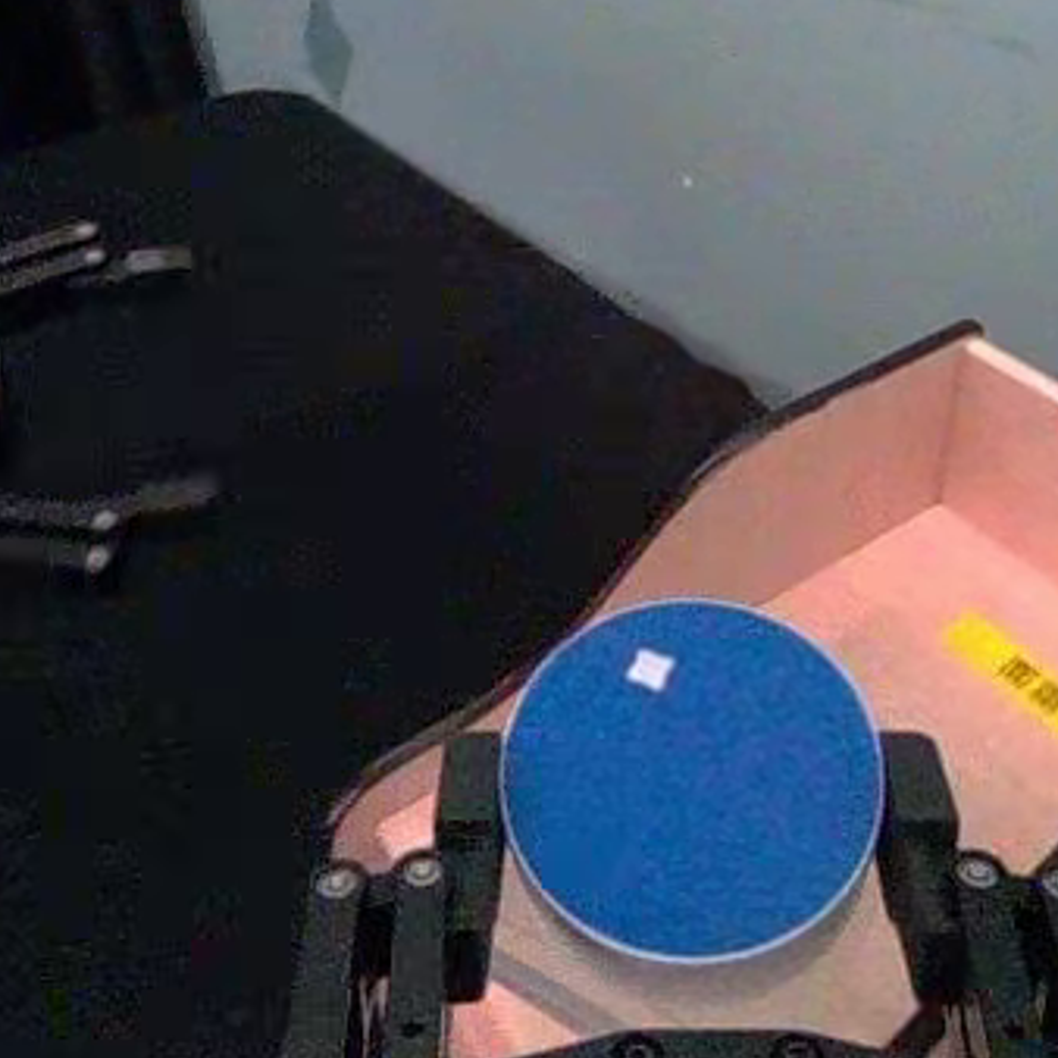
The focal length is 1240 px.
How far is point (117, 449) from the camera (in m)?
0.508
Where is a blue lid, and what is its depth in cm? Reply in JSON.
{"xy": [693, 771], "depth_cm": 15.0}
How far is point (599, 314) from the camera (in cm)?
57.5
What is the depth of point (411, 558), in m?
0.450
